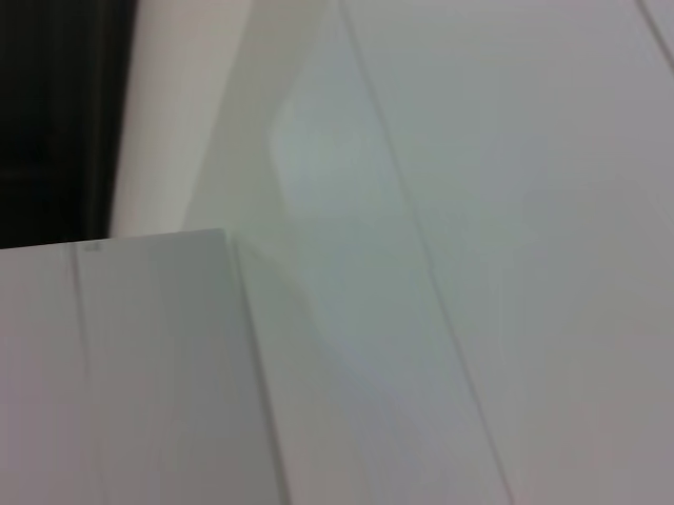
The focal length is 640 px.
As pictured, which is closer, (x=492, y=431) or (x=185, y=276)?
(x=492, y=431)

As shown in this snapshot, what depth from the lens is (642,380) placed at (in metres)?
0.512

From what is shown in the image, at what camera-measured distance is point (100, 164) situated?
8.496 ft

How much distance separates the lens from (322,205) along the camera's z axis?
0.986 metres

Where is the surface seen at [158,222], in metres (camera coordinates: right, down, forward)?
(-0.589, -0.104, 2.032)

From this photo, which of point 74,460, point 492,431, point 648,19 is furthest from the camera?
point 74,460

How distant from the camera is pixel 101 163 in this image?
8.505 feet

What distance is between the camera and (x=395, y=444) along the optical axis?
0.863 m

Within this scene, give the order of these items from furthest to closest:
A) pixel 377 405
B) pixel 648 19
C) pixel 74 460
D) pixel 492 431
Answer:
pixel 74 460 → pixel 377 405 → pixel 492 431 → pixel 648 19

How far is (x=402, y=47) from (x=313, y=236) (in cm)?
37.2

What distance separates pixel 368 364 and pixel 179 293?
0.658 m

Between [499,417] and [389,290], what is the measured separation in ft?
0.762

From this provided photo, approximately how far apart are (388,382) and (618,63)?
51.0cm

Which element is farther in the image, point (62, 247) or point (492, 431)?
point (62, 247)

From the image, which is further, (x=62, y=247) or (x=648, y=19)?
(x=62, y=247)

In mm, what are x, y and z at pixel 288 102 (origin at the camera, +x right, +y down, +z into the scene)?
(-92, -253, 1058)

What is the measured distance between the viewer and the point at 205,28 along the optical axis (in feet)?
4.567

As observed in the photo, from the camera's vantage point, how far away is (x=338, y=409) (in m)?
1.012

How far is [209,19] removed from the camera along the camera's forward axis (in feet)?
4.496

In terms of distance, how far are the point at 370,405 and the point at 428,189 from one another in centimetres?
34.8

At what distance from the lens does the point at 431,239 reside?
741 mm

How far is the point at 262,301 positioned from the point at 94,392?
39.6cm

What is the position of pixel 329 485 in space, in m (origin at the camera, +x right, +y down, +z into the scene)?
(-0.025, 0.388, 1.078)
